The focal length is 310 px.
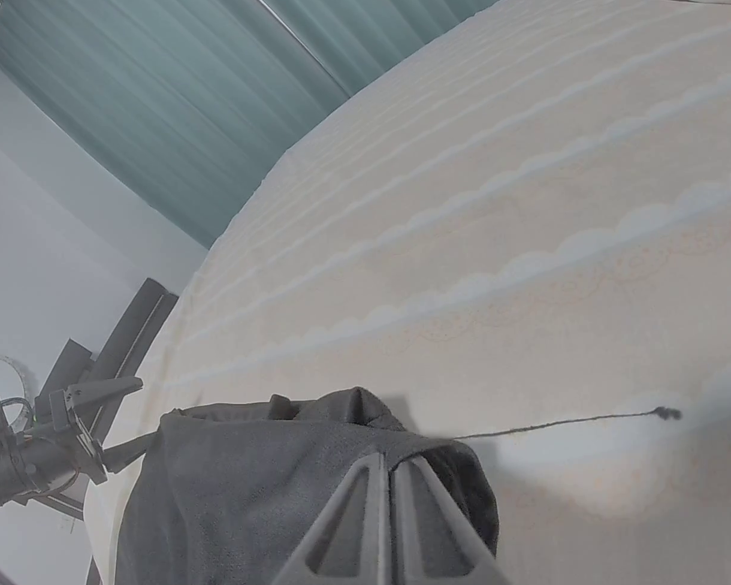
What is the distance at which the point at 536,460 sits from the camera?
82 millimetres

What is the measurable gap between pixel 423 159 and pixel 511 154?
3.96 inches

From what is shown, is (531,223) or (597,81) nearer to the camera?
(531,223)

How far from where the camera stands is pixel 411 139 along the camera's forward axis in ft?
1.054

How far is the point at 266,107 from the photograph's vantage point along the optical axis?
141.8 cm

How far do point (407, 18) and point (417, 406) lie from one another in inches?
58.55

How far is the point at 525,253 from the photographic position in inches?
5.24

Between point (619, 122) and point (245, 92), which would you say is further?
point (245, 92)

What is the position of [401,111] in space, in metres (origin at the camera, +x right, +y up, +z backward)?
(0.052, 0.277, -0.433)

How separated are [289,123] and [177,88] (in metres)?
0.662

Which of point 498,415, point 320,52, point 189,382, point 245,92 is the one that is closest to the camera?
point 498,415

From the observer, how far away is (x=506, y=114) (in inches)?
8.62

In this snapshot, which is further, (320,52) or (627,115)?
(320,52)

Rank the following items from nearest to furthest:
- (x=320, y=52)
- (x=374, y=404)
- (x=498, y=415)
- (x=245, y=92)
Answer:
(x=498, y=415) < (x=374, y=404) < (x=320, y=52) < (x=245, y=92)

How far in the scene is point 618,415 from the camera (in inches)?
2.85

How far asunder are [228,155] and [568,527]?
2.013 m

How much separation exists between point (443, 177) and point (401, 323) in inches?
5.03

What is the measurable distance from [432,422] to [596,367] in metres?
0.065

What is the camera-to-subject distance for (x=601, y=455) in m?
0.069

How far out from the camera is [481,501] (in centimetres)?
8.2

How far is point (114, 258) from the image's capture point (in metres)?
1.779

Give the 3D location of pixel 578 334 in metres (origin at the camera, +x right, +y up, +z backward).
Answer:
(0.076, -0.015, -0.096)

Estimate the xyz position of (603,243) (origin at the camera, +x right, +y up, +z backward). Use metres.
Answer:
(0.098, 0.021, -0.107)
